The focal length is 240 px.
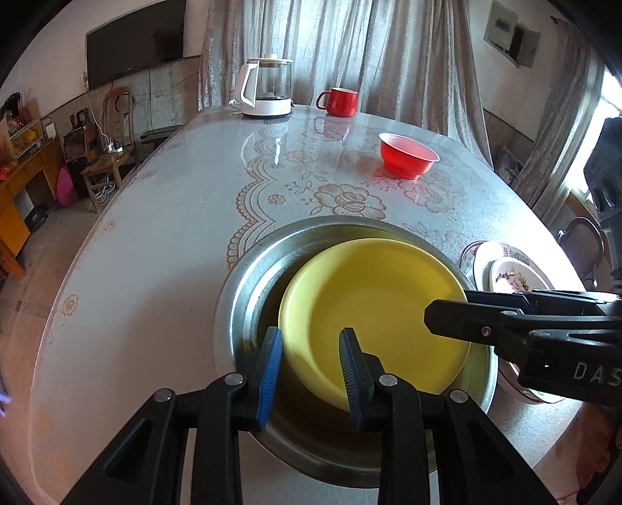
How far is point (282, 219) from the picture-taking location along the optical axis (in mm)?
251

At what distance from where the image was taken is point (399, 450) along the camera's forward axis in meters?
0.05

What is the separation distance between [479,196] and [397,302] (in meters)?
0.43

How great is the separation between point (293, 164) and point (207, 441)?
362 millimetres

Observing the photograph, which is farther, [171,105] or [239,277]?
[171,105]

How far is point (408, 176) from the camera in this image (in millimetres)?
363

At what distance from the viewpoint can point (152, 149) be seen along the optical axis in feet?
4.97

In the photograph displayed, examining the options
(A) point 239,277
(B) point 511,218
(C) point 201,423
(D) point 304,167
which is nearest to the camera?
(C) point 201,423

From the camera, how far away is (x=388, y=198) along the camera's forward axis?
311 mm

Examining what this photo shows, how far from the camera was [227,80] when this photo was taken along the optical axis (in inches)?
49.43

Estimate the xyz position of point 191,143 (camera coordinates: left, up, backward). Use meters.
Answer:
(0.233, 0.255, -0.382)

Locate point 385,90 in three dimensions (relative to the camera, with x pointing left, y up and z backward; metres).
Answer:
(-0.584, 1.374, -1.359)

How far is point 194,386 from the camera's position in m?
0.13

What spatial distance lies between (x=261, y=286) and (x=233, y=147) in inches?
13.47

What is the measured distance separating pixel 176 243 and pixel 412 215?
286mm

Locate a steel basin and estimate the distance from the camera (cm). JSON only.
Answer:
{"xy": [248, 272], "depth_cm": 13.6}

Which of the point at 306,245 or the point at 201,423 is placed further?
the point at 306,245

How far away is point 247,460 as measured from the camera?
0.357 ft
